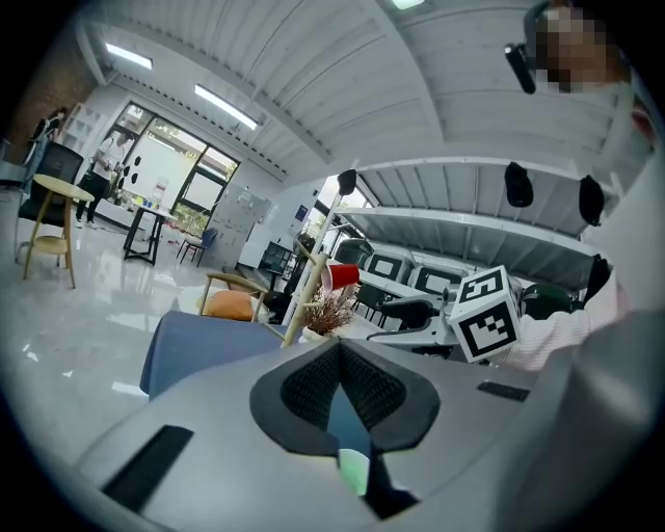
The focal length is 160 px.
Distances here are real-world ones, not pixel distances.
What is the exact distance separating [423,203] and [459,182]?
442 millimetres

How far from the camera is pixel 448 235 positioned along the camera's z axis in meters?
0.848

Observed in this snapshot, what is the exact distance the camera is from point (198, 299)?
3.670 ft

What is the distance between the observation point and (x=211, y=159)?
2690 millimetres

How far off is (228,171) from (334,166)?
8.729 feet

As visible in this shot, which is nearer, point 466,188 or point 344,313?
point 344,313

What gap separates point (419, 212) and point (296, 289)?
1015mm

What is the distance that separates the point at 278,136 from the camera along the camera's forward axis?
2.408 meters

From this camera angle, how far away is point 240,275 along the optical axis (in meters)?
2.910

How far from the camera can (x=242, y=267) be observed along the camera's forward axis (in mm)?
3270

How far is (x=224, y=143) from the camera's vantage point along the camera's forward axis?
2.651 meters

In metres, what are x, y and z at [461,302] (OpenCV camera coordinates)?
(0.136, 0.043, 0.142)

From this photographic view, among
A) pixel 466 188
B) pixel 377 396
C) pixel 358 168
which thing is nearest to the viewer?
pixel 377 396

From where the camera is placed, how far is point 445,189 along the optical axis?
0.989m

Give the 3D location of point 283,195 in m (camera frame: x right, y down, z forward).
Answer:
(-1.429, -1.801, 3.877)

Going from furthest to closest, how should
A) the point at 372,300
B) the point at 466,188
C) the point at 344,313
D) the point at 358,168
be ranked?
the point at 372,300 → the point at 358,168 → the point at 466,188 → the point at 344,313

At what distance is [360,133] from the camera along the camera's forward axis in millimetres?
1844

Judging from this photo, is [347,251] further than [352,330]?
Yes

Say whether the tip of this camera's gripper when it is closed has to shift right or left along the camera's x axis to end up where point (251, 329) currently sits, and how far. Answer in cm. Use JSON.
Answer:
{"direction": "left", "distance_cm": 30.8}

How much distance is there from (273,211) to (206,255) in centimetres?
192.4

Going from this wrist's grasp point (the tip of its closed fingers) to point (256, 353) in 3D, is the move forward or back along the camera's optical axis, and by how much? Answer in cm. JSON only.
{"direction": "forward", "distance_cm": 27.5}

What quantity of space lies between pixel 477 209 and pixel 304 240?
3994 mm

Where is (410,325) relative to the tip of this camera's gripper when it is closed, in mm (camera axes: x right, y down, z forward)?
(123, 57, 141)

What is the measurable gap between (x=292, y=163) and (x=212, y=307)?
3.448 meters

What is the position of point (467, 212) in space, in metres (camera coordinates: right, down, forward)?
(1.110, -0.434, 1.077)

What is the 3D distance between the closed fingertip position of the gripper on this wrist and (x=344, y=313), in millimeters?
426

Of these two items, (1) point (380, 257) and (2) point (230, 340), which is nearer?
(2) point (230, 340)
